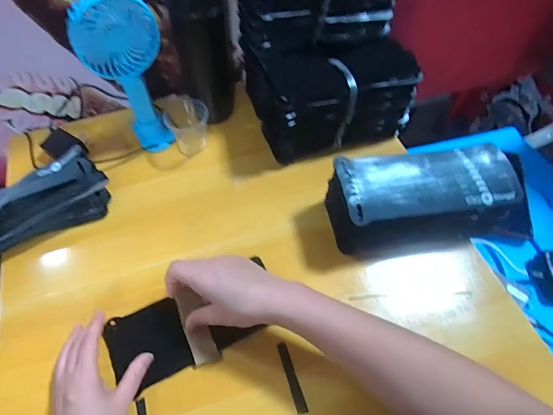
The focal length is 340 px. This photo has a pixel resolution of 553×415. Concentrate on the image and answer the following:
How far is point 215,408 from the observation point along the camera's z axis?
357 millimetres

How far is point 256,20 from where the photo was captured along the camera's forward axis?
476 mm

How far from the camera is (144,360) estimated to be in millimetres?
360

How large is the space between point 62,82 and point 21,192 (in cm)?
22.9

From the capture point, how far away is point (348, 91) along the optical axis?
482 millimetres

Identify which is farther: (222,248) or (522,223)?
(522,223)

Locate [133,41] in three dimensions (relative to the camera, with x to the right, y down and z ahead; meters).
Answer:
(-0.190, -0.219, 0.436)

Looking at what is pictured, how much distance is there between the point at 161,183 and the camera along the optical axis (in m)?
0.508

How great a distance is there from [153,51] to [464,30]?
1.327 metres

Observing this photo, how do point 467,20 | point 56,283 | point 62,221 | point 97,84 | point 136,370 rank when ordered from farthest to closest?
point 467,20 > point 97,84 > point 62,221 > point 56,283 > point 136,370

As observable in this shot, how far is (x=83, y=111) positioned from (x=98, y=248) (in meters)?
0.302

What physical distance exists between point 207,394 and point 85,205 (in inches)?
11.47

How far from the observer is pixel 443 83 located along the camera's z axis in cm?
147.8

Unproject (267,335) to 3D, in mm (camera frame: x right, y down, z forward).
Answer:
(-12, 147, 396)

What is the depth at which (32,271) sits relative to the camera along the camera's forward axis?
404mm

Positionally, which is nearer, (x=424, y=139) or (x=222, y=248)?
(x=222, y=248)

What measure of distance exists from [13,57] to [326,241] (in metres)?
0.551

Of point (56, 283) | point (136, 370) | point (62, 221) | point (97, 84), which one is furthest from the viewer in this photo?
point (97, 84)

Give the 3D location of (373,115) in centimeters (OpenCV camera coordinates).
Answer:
(14.2, -13.8, 53.5)

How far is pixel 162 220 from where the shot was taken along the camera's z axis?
476 mm

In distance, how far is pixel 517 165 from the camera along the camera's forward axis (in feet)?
2.333

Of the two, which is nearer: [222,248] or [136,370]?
[136,370]

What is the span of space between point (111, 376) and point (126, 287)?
101 millimetres
